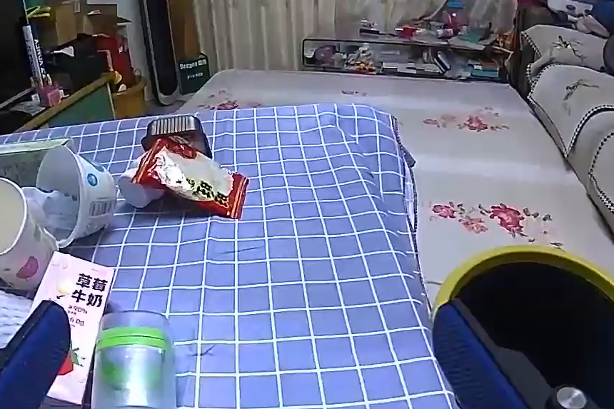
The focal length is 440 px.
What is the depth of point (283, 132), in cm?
54.2
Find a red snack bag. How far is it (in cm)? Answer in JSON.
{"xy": [173, 165], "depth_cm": 43.5}
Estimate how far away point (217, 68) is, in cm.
305.9
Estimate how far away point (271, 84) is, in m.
2.434
